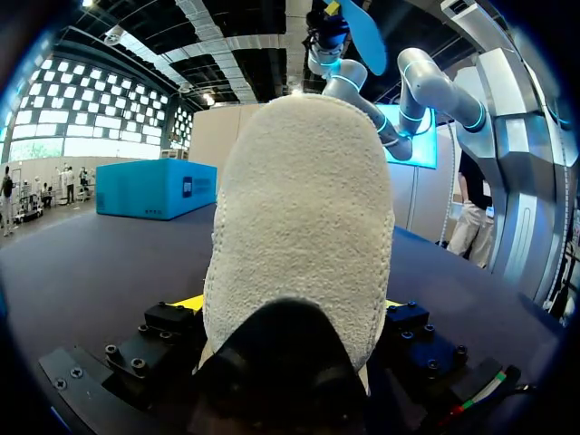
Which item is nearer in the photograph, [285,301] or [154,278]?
[285,301]

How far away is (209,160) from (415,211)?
2.908 m

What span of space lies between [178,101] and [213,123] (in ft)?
18.296

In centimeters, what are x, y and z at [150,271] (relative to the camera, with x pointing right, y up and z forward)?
(-15.0, -5.4, 16.5)

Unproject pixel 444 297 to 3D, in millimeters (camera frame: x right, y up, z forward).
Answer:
(177, -86, 150)

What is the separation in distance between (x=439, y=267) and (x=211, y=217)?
19.38 inches

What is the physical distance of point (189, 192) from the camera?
1.566 feet

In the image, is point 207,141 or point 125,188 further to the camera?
point 207,141

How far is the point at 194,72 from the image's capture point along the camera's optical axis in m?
3.995

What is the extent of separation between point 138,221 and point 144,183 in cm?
8.9

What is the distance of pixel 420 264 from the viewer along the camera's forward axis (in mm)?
250

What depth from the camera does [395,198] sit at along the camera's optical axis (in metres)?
2.167

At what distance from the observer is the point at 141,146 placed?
487.0 cm

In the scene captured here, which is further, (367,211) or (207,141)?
(207,141)

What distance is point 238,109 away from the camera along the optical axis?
220.6cm

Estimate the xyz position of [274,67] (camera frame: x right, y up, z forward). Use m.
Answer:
(-0.394, 4.374, 4.113)

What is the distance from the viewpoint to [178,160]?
38.5 centimetres

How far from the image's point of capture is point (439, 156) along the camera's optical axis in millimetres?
1965

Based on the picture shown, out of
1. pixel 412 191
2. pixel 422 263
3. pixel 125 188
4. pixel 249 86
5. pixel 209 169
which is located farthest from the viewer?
pixel 249 86

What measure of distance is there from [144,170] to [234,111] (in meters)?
2.367

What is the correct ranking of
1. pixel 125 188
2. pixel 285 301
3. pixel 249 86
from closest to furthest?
pixel 285 301, pixel 125 188, pixel 249 86

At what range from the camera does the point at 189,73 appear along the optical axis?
13.248ft

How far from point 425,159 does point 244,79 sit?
514.7 centimetres
